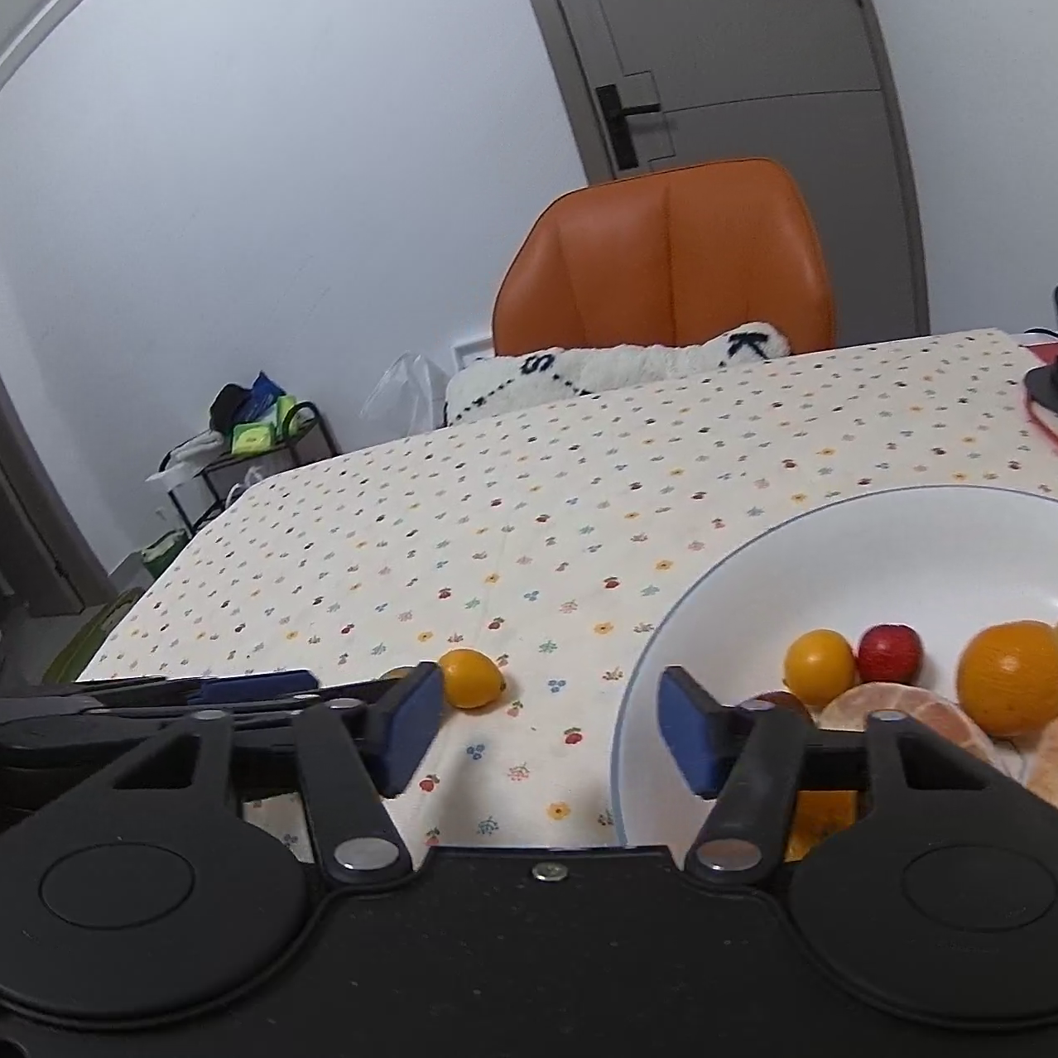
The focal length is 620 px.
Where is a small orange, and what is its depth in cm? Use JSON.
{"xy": [472, 678], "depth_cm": 23.4}
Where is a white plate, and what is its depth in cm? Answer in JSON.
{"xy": [905, 544], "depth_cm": 20.6}
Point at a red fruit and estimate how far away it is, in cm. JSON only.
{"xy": [890, 653], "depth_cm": 17.0}
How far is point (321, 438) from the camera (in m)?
1.908
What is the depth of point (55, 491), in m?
2.071
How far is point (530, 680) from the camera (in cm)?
24.7
